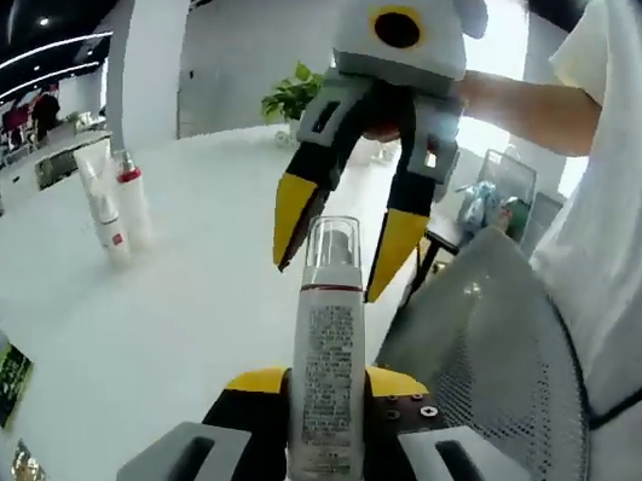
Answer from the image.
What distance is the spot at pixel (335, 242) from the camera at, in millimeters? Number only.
119

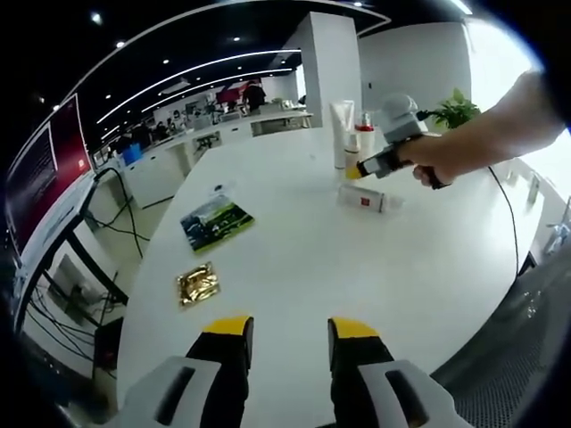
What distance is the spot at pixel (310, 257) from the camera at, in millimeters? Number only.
253

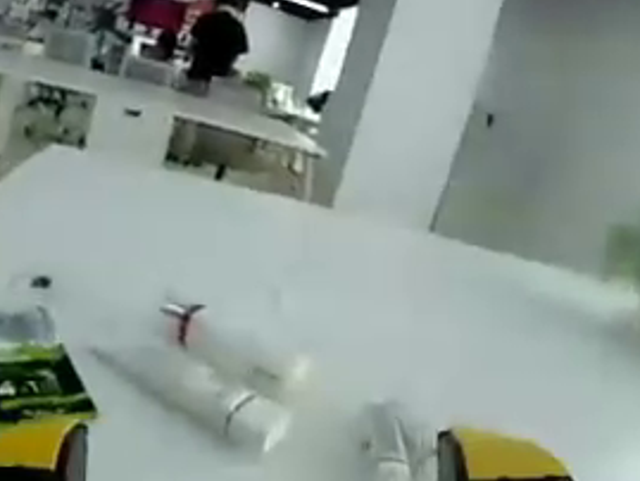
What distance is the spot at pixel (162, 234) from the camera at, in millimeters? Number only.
743

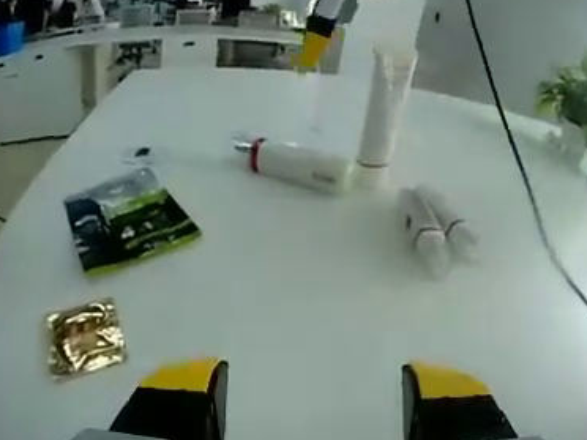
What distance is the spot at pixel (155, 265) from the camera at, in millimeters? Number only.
272

